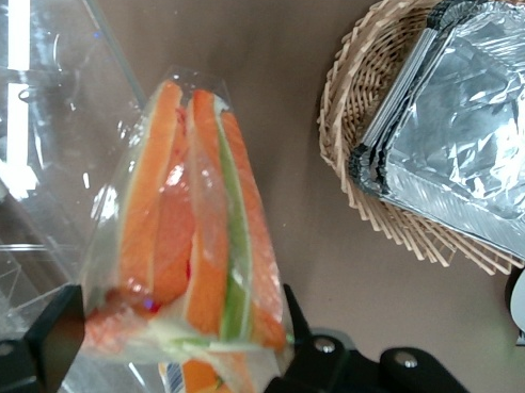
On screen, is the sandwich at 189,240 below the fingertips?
No.
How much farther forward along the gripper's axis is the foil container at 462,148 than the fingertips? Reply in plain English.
0.201 metres in the pointing direction.
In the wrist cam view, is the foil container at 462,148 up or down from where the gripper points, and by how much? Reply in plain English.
Jog 0.034 metres up.
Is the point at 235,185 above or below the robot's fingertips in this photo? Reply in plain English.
The point at 235,185 appears above the robot's fingertips in the photo.
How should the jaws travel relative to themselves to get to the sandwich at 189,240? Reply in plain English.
The fingertips need to go 0.005 metres to the right, 0.032 metres up and 0.029 metres back.
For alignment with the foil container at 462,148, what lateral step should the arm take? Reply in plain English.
Estimate: 0.229 metres to the right.
